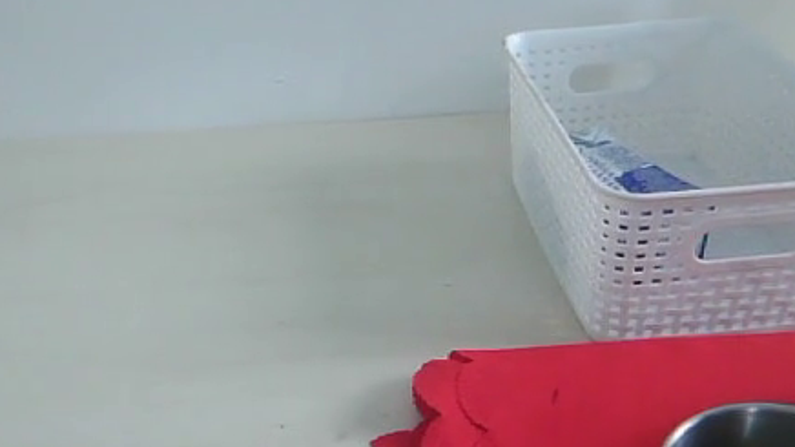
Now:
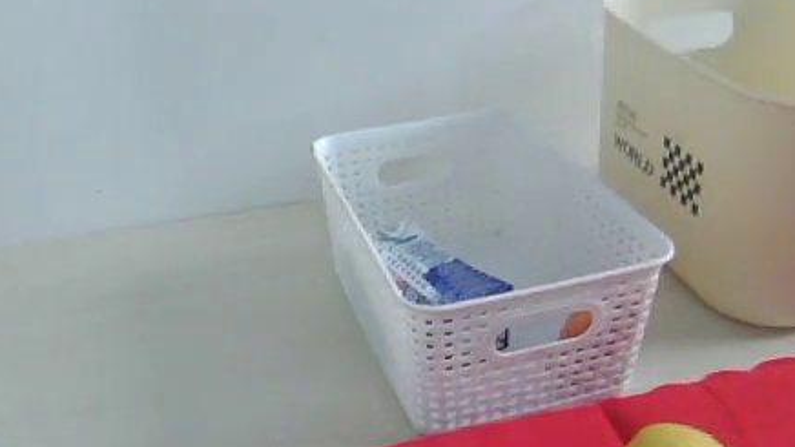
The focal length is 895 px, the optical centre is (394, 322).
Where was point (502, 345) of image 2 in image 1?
[702, 251]
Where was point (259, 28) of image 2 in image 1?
out of view
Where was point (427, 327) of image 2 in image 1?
[622, 218]
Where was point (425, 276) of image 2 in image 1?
[618, 179]
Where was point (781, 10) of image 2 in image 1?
out of view
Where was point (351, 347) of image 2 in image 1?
[523, 252]
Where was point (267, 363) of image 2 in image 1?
[434, 258]
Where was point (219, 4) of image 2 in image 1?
out of view
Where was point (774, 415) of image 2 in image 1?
out of view
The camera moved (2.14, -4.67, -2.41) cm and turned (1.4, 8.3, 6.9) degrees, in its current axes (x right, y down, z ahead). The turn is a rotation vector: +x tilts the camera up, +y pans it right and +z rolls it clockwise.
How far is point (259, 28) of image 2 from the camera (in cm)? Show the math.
Match in image 1: out of view, so can't triangulate
Depth by eye ≈ 62.2 cm
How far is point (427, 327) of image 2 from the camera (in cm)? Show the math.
Match in image 1: (622, 218)
Lens distortion: small
Corrected for the turn = (622, 218) rotated by (-1.4, -8.3, -6.9) degrees = (475, 224)
Parallax in y = 224 - 327 = -103 px
Pixels from centre = 224 - 322 = -98 px
Depth = (focal length · move down - pixels from centre · move ahead) / parallax = (895 · (-4.67) - (-98) · (-2.41)) / (-103) = (-4179.65 - 236.18) / (-103) = -4415.83 / (-103) = 42.9 cm
